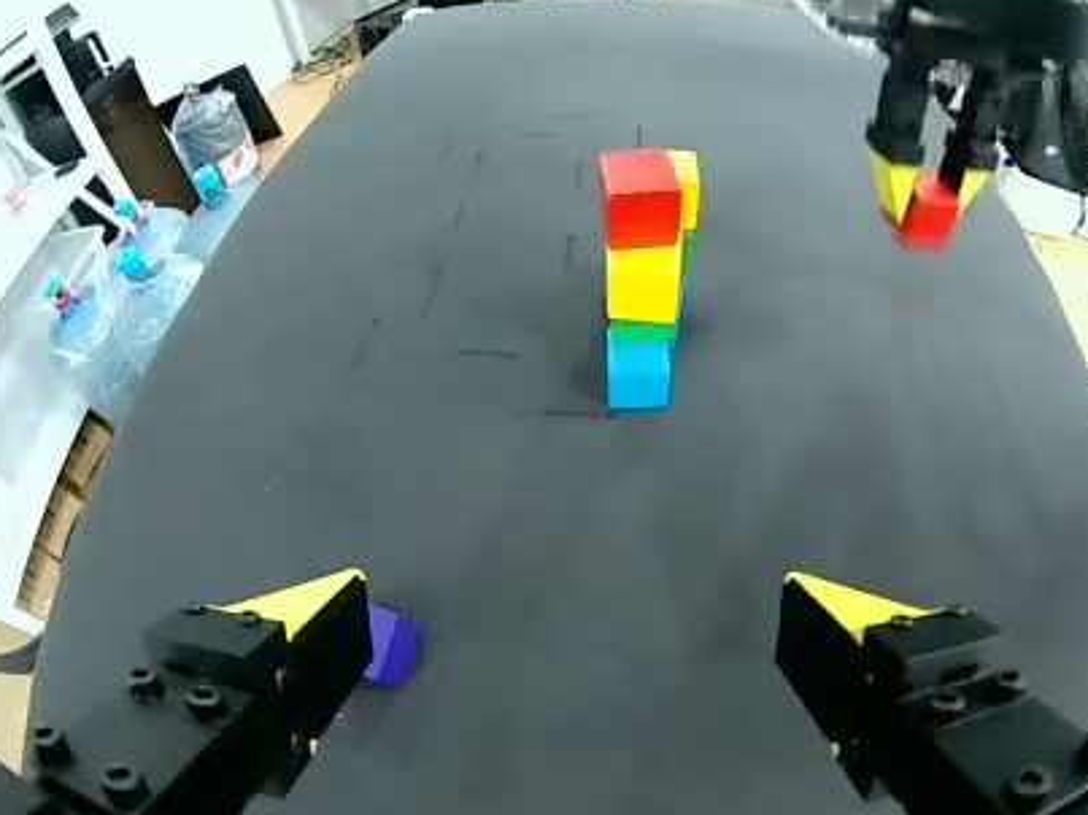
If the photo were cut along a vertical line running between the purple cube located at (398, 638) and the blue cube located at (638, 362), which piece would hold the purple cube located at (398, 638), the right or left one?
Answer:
Left.
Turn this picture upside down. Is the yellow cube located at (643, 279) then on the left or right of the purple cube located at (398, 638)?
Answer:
Left.
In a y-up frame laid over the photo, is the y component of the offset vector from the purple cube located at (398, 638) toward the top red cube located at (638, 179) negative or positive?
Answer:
Positive.
